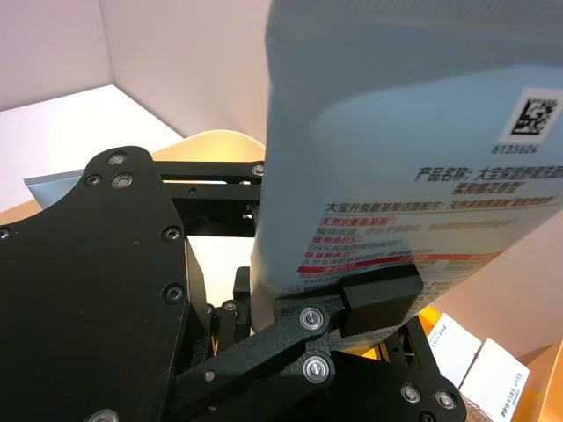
### Need depth of the spot at 17,77 from the camera. [millimetres] A rough figure will do.
551

### Would the spot at 360,42 be more than 90 mm from the camera in this shot? Write 1 for yes and 0 for no.
0

### In three-dimensional space, how far apart are the spot at 273,300 and the spot at 152,41 (millimetres)? A rough figure will do.
553

### Please tell me the depth of the spot at 164,158 as seen from the camera. [millimetres] A rough figure will do.
426

### Which one is more distant from the lens: the spot at 152,41 or the spot at 273,300?
spot at 152,41

